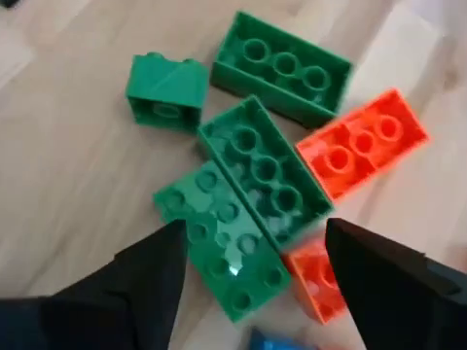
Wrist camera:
how far the long green block near (266,174) from gripper fingers
(in meters) Just the number.
0.039

With depth held fixed, what translation aligns the gripper with the orange-red block near (363,143) in meters? Just the number. Count right and down as positive.
[0.055, -0.017]

How deep is the orange-red block near (363,143) relative to the fingertips, in the gripper's pointing direction in meters? Just the number.
0.054

